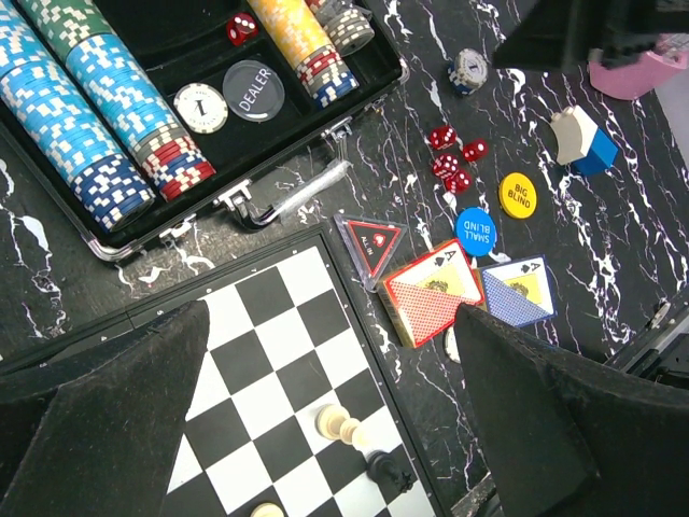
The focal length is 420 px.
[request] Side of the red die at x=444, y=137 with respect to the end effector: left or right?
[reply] That's right.
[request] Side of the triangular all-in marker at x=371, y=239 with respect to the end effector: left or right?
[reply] That's right.
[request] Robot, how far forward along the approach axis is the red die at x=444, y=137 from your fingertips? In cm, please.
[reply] Something like 27.1 centimetres.
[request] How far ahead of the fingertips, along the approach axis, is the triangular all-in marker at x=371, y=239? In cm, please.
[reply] 17.1 centimetres.
